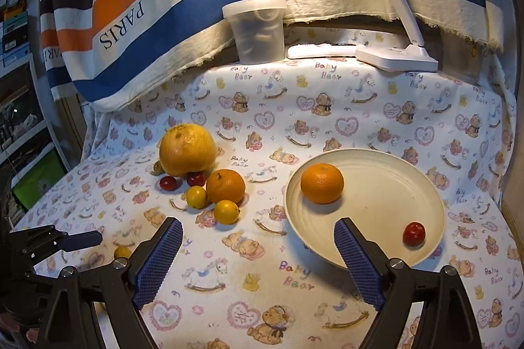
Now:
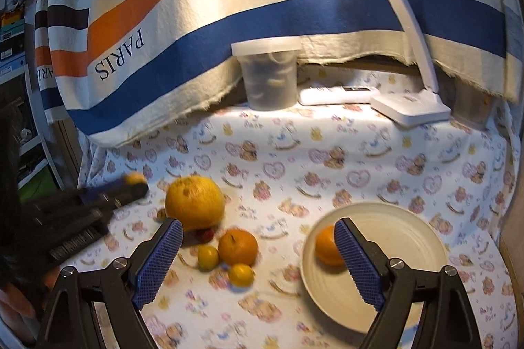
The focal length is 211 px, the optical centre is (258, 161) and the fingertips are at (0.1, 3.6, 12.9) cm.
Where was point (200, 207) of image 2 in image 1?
[191, 150]
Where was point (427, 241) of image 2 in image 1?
[423, 190]
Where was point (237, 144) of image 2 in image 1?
[229, 97]
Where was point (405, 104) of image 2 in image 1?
[389, 52]
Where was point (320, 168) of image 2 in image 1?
[308, 116]
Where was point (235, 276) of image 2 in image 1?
[220, 211]
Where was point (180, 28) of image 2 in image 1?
out of view
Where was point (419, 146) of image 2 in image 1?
[405, 93]
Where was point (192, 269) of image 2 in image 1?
[181, 211]
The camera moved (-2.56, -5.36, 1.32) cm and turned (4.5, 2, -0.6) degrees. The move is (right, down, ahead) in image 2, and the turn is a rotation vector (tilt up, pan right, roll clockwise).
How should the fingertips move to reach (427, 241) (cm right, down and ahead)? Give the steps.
In image 1: (423, 190)
Lens distortion: too large to triangulate
Depth by eye ≈ 20.1 cm
Right of the camera ≈ 22.8 cm
Down from the camera ≈ 10.7 cm
From the fingertips = (right, down, depth) - fingertips = (22.8, 10.7, 20.1) - (0.1, 3.6, 12.9) = (22.7, 7.1, 7.2) cm
Between the fingers? no
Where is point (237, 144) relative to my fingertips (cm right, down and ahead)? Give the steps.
In image 1: (229, 97)
Lens distortion: too large to triangulate
Depth by eye ≈ 32.5 cm
Right of the camera = (x - centre x) × depth / focal length = (237 - 258) × 32.5 / 211 = -3.2 cm
Down from the camera = (y - centre y) × depth / focal length = (144 - 161) × 32.5 / 211 = -2.6 cm
From the fingertips = (right, down, depth) - fingertips = (-3.2, -2.6, 32.5) - (0.1, 3.6, 12.9) = (-3.3, -6.2, 19.6) cm
Between the fingers? no
